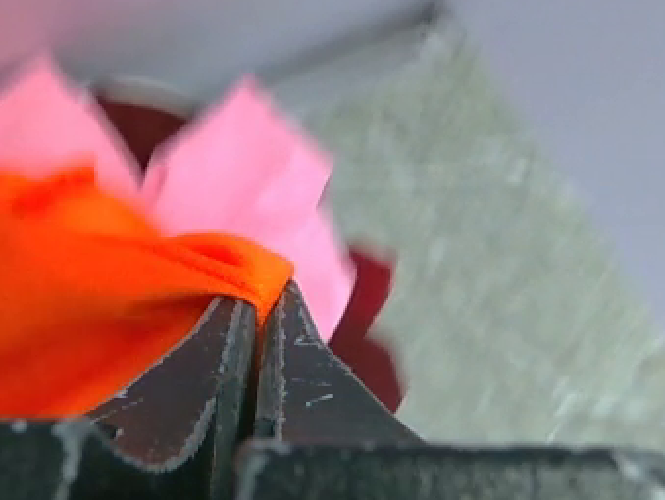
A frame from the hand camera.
Q1. i need the depth for the point at 420,312
Report lengths in centimeters. Number only.
A1. 62.5

Q2. i need the depth for the point at 507,208
Report lengths in centimeters. Number only.
A2. 71.1

Q3. i need the depth for the point at 640,385
Report lengths in centimeters. Number only.
A3. 71.0

